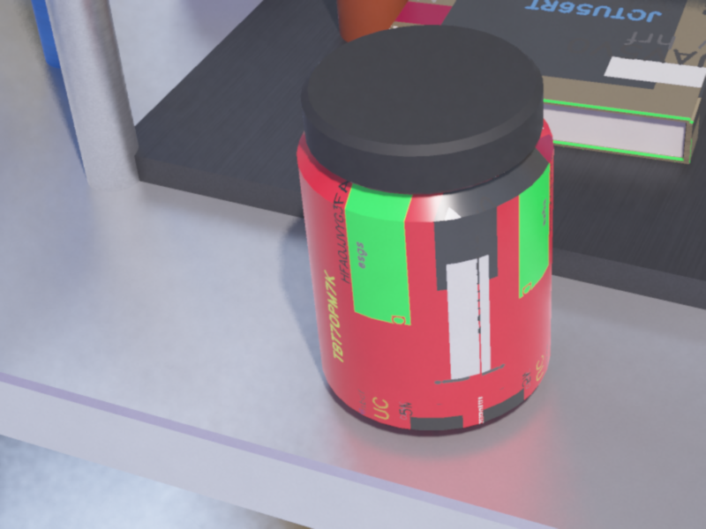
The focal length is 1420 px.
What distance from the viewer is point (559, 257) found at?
457mm

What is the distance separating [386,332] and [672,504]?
0.090 meters

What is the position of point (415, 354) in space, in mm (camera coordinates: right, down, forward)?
(17, 24, 386)

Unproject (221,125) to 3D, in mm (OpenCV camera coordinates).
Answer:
(-49, -51, 526)

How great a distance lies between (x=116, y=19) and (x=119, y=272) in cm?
18.0

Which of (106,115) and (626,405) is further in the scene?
(106,115)

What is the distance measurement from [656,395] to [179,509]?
0.888 m

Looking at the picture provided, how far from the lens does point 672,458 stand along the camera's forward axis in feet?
1.299

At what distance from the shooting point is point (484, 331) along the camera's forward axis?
38.3 cm

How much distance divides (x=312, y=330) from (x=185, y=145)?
0.345ft

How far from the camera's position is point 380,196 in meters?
0.360

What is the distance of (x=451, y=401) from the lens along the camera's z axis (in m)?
0.396

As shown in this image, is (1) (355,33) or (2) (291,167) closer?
(2) (291,167)

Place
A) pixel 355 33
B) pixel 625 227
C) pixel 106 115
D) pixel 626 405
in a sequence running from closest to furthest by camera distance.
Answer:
pixel 626 405 → pixel 625 227 → pixel 106 115 → pixel 355 33

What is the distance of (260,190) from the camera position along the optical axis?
0.498 meters

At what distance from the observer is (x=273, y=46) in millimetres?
569

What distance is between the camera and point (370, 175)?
1.167ft

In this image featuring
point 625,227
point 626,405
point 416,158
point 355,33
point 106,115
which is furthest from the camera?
point 355,33

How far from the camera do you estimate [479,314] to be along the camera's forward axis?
37.9cm

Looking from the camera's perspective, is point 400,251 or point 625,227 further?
point 625,227

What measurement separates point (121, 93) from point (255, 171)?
0.178ft

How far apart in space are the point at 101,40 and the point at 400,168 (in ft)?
0.561

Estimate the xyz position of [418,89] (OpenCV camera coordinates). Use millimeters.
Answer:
(17, -45, 368)
